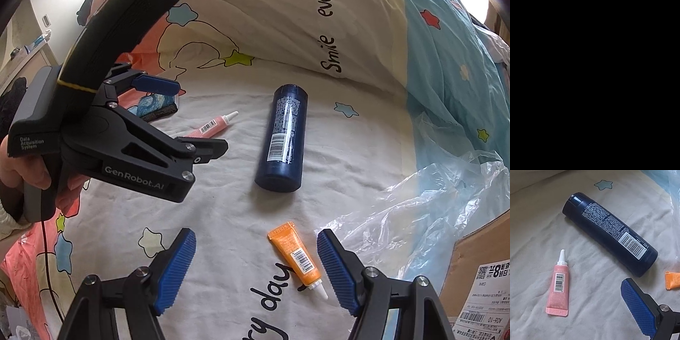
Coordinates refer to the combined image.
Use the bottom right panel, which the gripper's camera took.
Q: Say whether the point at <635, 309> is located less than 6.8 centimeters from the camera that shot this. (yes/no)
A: No
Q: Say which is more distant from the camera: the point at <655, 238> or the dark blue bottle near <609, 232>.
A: My answer is the point at <655, 238>.
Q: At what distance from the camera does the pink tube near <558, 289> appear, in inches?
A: It's about 5.7 inches away.
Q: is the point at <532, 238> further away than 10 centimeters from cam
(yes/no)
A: Yes
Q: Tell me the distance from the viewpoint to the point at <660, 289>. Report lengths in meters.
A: 0.163 meters from the camera.
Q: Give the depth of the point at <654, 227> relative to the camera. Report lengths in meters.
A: 0.197 meters or so.
